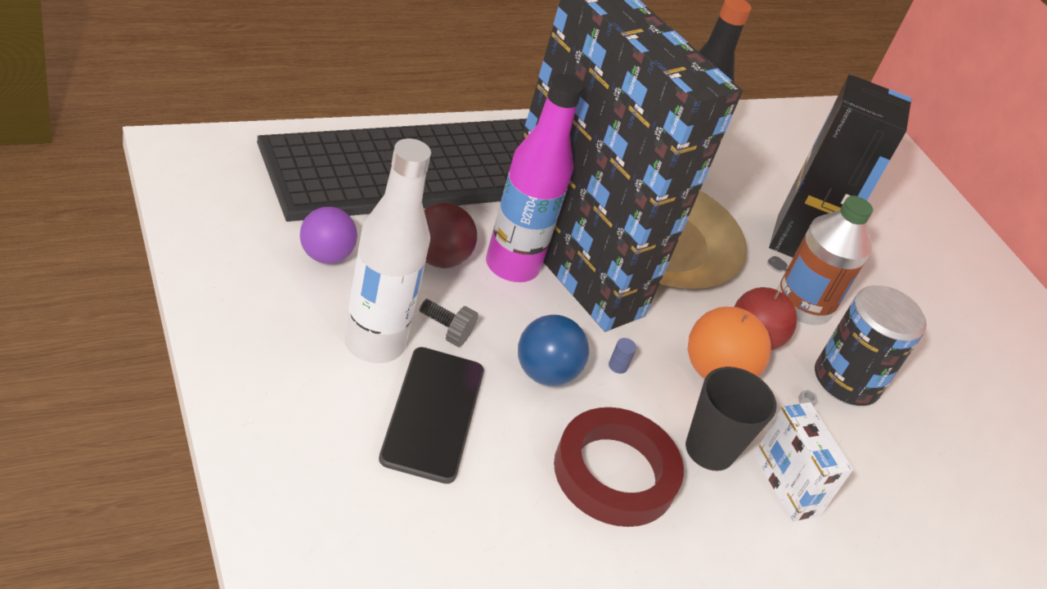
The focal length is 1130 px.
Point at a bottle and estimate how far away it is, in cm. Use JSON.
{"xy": [390, 261], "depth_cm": 97.2}
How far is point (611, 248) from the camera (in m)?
1.11
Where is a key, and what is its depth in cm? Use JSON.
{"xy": [777, 264], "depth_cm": 130.0}
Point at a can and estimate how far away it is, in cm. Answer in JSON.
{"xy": [869, 345], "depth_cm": 110.8}
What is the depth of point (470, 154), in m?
1.29
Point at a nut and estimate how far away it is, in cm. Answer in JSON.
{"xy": [808, 396], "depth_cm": 115.8}
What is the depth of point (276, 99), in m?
2.69
